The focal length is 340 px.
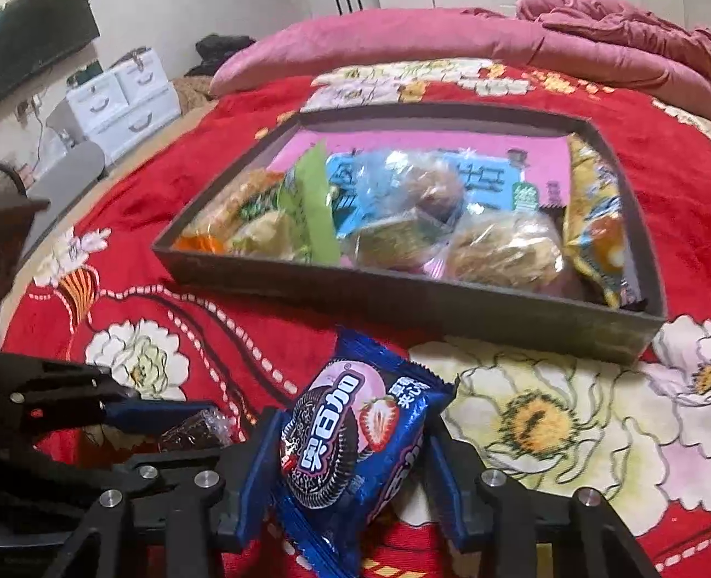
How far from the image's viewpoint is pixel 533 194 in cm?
20.6

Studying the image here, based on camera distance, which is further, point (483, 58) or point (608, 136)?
point (483, 58)

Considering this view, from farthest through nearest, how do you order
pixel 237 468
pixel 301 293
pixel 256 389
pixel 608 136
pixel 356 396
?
1. pixel 608 136
2. pixel 301 293
3. pixel 256 389
4. pixel 356 396
5. pixel 237 468

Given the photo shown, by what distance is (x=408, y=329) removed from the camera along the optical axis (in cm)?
16.0

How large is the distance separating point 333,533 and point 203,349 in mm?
132

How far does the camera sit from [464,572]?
78mm

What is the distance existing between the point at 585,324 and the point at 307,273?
0.127 metres

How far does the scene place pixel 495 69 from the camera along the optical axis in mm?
395

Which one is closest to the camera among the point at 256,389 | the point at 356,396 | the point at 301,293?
the point at 356,396

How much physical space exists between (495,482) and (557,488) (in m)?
0.047

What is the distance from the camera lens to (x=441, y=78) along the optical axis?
0.414 metres

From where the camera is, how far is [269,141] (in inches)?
12.32

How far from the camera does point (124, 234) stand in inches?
12.99

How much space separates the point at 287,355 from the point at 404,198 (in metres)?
0.103

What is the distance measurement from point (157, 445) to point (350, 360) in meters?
0.116

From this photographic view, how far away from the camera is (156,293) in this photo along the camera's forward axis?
0.218 metres

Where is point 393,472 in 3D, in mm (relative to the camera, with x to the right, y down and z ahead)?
(11, 51, 84)

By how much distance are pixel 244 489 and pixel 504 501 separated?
6.4 cm

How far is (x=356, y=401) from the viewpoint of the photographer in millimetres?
99

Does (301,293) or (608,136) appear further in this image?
(608,136)

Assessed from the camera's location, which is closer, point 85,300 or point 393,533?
point 393,533

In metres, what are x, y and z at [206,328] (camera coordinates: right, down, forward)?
(-0.089, 0.022, 0.187)

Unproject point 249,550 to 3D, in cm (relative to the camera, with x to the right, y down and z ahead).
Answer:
(-4.1, 9.8, 9.5)
